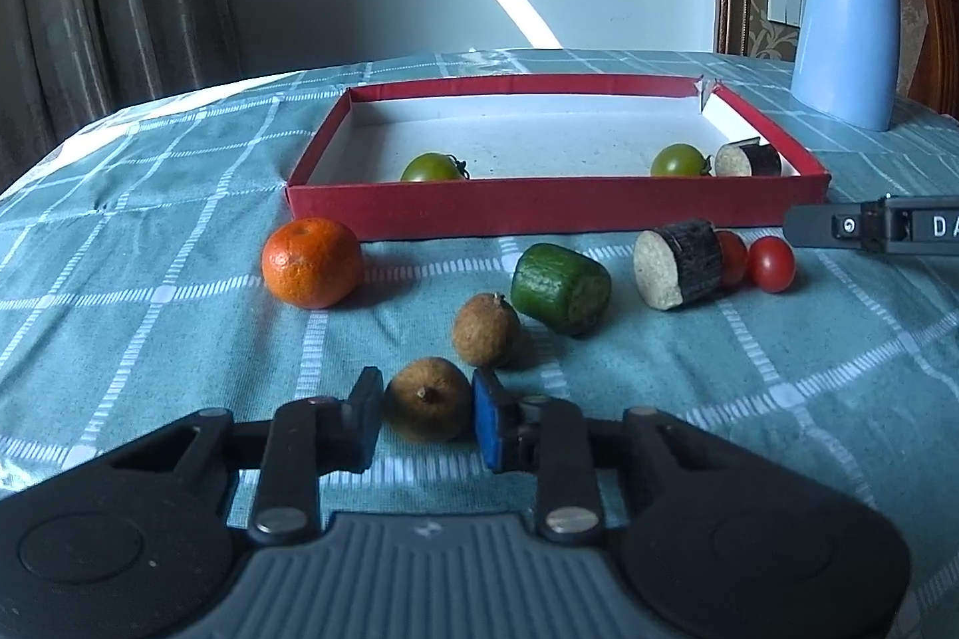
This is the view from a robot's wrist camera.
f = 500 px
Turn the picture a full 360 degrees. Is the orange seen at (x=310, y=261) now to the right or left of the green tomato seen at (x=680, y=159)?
left
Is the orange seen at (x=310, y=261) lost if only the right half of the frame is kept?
yes
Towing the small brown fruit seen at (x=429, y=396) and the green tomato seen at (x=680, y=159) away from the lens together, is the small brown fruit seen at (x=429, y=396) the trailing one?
yes
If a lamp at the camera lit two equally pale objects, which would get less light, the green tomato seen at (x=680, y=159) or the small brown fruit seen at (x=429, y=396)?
the green tomato
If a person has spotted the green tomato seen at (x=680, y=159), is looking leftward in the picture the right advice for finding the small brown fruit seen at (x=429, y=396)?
yes
